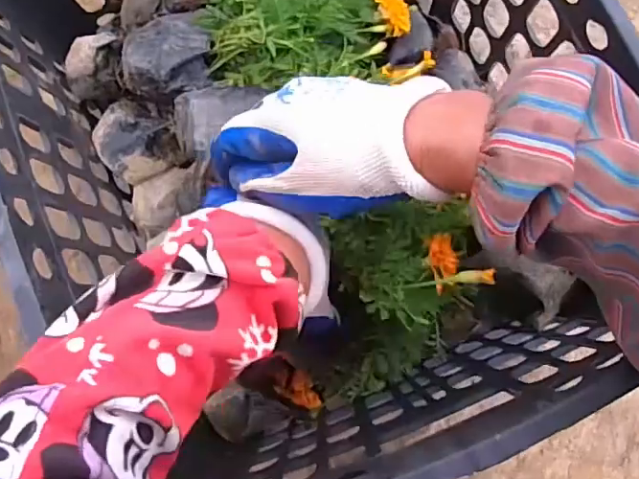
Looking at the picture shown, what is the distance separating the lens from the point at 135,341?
0.738 ft

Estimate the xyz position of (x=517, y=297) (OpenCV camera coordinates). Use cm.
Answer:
(16.1, 4.3, 45.4)

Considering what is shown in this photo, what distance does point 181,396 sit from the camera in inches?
9.41

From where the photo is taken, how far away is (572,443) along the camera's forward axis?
520mm

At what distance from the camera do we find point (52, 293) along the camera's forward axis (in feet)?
0.949

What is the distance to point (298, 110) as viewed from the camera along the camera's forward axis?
0.912 feet

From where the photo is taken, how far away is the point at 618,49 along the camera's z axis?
28.8cm

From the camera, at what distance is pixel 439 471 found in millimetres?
255

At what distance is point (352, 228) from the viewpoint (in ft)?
1.216

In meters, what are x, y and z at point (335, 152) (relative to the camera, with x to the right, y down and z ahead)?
(0.008, -0.039, 0.266)

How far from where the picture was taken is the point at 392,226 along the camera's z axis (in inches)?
13.35
